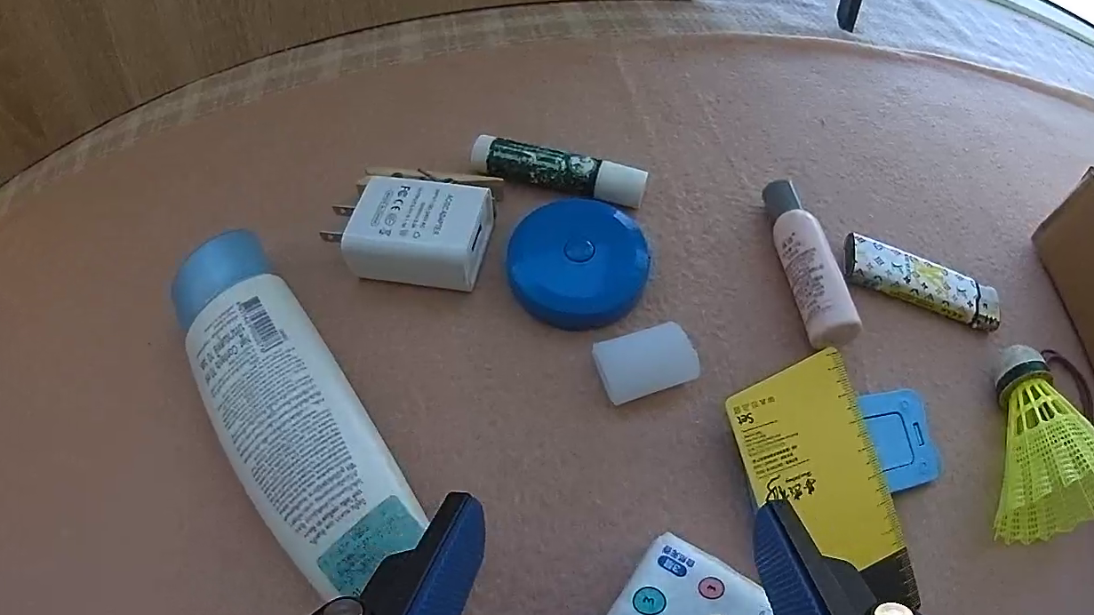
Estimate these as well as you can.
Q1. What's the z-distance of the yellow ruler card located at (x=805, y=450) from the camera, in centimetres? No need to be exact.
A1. Approximately 17 cm.

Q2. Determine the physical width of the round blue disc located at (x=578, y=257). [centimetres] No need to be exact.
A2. Approximately 5 cm.

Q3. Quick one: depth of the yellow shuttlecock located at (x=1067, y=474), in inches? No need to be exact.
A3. Approximately 5 in.

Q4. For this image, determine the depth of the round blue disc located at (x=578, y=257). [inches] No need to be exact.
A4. Approximately 7 in.

